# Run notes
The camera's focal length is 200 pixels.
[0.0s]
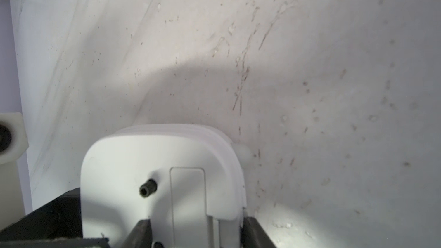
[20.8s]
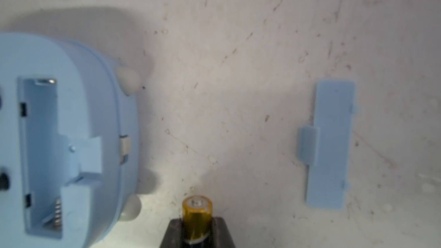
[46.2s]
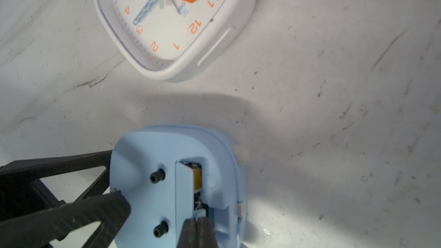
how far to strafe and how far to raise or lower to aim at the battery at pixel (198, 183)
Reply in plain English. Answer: The horizontal and vertical correction to target the battery at pixel (198, 183) is 0.1 cm to the right and 1.1 cm up.
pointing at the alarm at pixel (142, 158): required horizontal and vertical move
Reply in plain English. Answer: To line the gripper up with the alarm at pixel (142, 158), it should move 3.4 cm to the left and 1.2 cm up.
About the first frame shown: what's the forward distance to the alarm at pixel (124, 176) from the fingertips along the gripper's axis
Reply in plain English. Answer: The alarm at pixel (124, 176) lies ahead of the gripper tips, along the gripper axis, by 1.5 cm.
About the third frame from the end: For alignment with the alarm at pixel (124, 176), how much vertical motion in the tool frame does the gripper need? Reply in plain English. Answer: Relative to where the jaws point in the wrist view, the alarm at pixel (124, 176) is 1.6 cm up.
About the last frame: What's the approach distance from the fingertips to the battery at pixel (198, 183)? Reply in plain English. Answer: The gripper's remaining advance to be level with the battery at pixel (198, 183) is 1.7 cm.
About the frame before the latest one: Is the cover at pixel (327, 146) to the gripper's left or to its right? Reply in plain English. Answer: Compared with the jaws, the cover at pixel (327, 146) is off to the right.
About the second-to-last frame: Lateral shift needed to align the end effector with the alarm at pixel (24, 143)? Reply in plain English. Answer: Taken left-right from the claw, the alarm at pixel (24, 143) is located 6.7 cm to the left.
